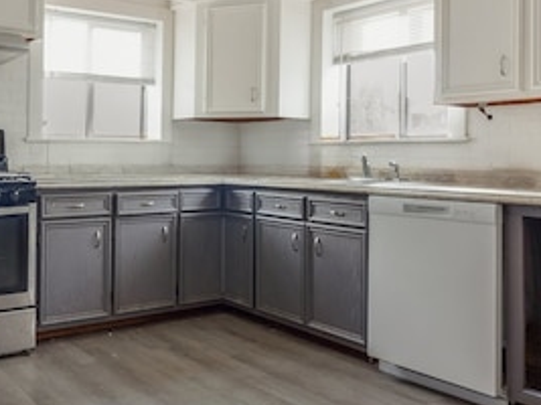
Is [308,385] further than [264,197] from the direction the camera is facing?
No

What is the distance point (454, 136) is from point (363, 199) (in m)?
0.80

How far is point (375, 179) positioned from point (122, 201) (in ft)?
5.30

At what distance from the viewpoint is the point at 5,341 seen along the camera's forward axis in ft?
10.8

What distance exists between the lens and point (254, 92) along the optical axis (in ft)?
14.9

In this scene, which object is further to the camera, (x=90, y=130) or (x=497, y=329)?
(x=90, y=130)

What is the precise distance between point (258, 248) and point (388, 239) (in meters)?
1.05

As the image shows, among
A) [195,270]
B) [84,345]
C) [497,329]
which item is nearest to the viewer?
[497,329]

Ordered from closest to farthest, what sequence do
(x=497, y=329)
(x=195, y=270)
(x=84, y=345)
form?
1. (x=497, y=329)
2. (x=84, y=345)
3. (x=195, y=270)

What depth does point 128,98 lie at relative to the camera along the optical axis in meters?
4.67

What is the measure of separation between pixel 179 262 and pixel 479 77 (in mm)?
2069

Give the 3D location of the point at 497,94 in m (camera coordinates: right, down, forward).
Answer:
(1.09, -0.55, 3.33)

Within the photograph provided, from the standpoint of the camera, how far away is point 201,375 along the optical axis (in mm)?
3164

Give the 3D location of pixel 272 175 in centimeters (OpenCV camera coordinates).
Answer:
(-1, -21, 487)

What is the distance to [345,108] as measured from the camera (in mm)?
4624

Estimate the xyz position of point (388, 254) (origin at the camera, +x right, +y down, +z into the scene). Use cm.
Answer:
(56, 25, 329)

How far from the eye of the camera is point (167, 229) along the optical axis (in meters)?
4.05

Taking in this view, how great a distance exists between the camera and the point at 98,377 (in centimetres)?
306

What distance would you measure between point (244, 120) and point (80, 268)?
1.81 meters

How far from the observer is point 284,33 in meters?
4.50

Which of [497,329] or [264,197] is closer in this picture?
[497,329]

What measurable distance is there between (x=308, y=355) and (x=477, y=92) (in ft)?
5.37

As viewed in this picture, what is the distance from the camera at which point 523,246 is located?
9.50 ft
